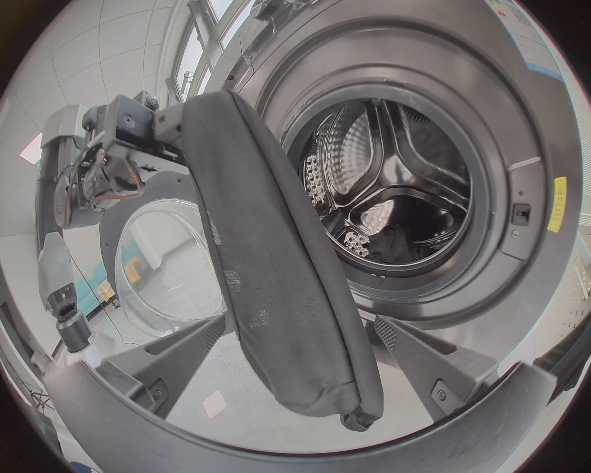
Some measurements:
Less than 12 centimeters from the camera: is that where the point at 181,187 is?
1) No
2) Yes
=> 1
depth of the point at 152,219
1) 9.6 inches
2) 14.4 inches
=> 1
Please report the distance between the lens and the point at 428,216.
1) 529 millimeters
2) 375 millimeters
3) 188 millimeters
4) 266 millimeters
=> 2
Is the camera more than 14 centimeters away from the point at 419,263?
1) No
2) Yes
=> 2
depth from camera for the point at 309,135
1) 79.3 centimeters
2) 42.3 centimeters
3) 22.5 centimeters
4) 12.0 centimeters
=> 3
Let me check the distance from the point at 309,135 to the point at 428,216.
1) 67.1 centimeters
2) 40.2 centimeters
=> 2
